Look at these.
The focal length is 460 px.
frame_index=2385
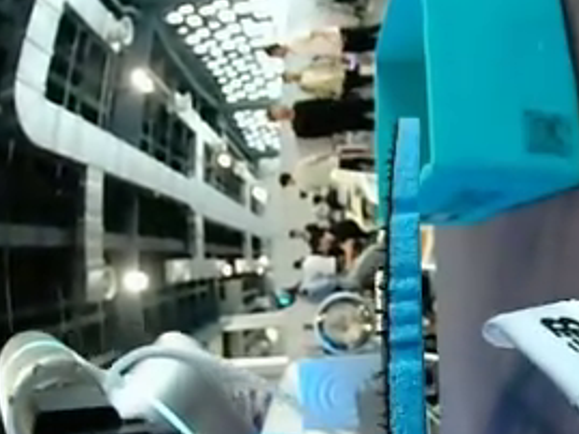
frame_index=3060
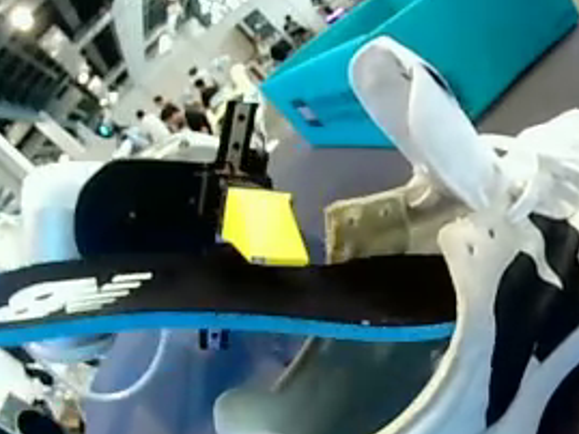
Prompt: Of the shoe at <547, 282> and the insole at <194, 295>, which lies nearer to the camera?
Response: The insole.

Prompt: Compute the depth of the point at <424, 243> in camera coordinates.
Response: Around 20 centimetres.

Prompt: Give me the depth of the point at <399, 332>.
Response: Around 13 centimetres.

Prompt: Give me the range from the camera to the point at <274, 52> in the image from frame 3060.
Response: Around 708 centimetres.

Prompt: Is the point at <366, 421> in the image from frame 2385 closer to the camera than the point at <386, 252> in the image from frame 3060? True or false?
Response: False.

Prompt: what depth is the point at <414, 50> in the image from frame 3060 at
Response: Around 40 centimetres.

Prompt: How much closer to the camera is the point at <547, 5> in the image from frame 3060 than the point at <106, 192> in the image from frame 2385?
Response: 647 centimetres.

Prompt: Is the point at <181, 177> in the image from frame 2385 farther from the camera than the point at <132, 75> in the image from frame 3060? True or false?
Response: True.

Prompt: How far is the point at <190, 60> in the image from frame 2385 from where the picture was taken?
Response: Around 821 centimetres.

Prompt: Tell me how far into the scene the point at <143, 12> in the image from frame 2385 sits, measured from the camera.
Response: Around 751 centimetres.

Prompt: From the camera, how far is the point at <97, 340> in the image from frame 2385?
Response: Around 646 centimetres.

